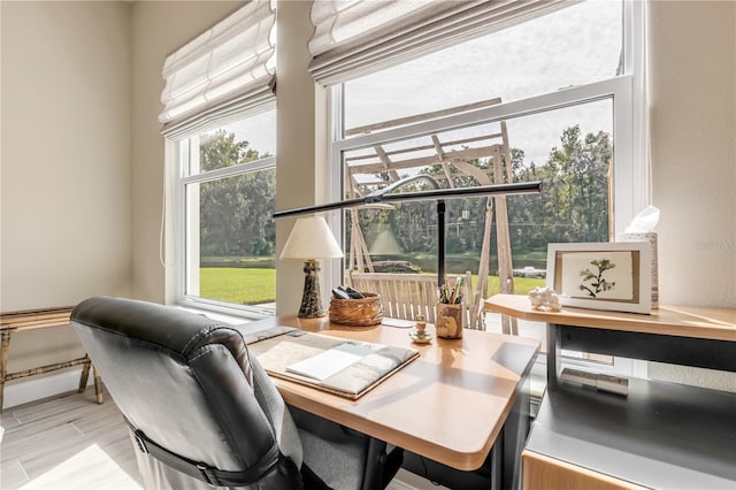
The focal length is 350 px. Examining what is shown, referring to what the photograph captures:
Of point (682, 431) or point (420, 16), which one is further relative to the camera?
point (420, 16)

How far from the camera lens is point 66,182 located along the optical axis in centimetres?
251

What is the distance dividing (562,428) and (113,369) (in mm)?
866

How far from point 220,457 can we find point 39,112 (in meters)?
2.96

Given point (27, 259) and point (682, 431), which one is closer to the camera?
point (682, 431)

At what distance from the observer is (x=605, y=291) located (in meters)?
0.86

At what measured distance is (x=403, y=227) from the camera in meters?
1.55

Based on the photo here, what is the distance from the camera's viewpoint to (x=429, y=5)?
129 cm

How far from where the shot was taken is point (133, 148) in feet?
9.31

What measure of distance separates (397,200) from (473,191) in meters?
0.24

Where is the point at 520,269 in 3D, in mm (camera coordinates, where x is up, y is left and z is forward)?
(-90, -553, 1267)

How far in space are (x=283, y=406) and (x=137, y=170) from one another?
2849 millimetres

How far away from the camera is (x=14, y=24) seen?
2270mm

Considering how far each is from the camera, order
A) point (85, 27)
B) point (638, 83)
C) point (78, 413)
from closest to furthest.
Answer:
point (638, 83), point (78, 413), point (85, 27)

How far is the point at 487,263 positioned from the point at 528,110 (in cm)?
56

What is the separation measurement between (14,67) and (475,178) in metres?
3.01

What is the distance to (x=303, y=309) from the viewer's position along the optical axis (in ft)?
4.63

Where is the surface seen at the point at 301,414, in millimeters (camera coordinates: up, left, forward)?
(-444, 173, 913)

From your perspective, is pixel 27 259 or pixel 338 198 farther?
pixel 27 259

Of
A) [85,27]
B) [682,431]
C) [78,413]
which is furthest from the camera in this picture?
[85,27]

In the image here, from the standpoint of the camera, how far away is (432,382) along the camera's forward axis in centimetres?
77

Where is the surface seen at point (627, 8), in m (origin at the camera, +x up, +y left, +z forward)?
(0.72, -0.80, 1.07)

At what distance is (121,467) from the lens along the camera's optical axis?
5.42ft
